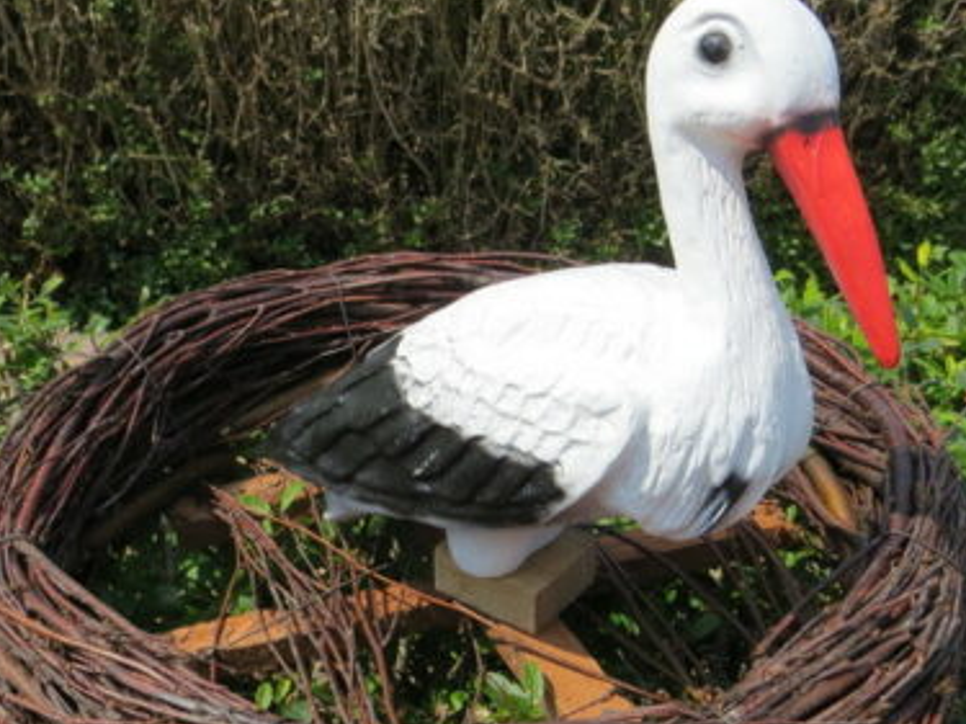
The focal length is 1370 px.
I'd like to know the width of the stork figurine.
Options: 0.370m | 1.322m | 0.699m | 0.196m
0.196m
